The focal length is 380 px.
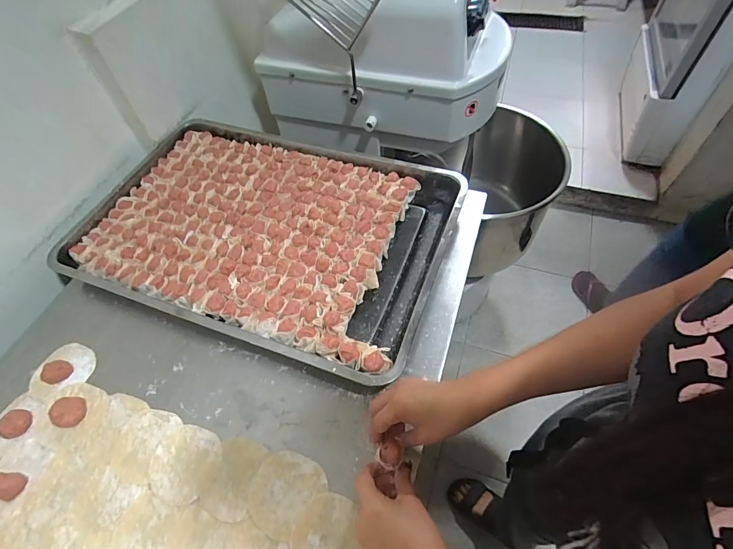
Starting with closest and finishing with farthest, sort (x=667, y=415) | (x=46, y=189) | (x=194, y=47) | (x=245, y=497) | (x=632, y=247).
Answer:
1. (x=667, y=415)
2. (x=245, y=497)
3. (x=46, y=189)
4. (x=194, y=47)
5. (x=632, y=247)

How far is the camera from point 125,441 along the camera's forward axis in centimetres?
46.7

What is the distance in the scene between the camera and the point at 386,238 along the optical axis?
595 mm

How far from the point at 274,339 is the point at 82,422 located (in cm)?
25.9

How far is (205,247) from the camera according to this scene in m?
0.606

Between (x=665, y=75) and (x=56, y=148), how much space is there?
1.778 meters

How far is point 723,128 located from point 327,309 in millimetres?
1489

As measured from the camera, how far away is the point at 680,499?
0.178 meters

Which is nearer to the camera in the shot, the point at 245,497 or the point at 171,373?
the point at 245,497

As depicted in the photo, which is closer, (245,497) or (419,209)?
(245,497)

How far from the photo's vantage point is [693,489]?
0.570ft

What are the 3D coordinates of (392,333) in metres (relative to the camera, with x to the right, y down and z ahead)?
(0.036, 0.082, 0.530)

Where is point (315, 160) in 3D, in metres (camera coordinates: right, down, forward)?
(-0.095, -0.209, 0.702)

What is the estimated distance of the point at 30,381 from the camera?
1.686 ft

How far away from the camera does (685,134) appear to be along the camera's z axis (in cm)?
142.3

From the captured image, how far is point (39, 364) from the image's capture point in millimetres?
540

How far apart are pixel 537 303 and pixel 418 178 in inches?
39.81

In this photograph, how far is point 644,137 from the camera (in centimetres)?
148.4

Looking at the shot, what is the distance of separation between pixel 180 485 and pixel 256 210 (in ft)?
1.333

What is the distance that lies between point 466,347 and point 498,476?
40.8 cm

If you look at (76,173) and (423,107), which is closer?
(76,173)

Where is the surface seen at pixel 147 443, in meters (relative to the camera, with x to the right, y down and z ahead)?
(-0.267, 0.207, 0.466)

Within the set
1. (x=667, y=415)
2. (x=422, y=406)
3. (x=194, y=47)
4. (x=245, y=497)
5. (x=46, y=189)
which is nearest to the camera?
(x=667, y=415)
